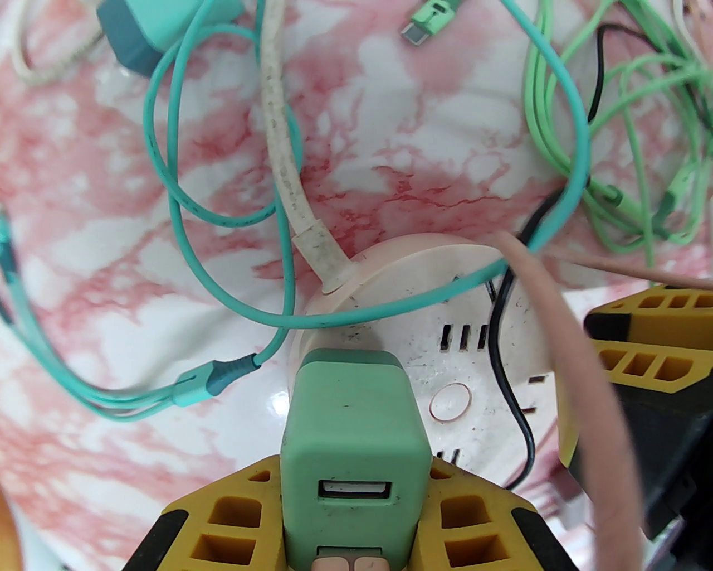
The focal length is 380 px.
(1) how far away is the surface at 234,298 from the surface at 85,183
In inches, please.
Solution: Roughly 3.3 in in a straight line.
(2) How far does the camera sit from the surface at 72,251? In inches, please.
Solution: The depth is 5.3 in.
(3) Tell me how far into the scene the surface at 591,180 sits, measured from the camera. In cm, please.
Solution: Roughly 11.5 cm.
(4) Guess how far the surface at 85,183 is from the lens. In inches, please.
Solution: Its depth is about 4.9 in.
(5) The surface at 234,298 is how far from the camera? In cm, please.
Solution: Close to 13.9 cm.
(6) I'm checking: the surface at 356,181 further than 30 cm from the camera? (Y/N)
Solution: N
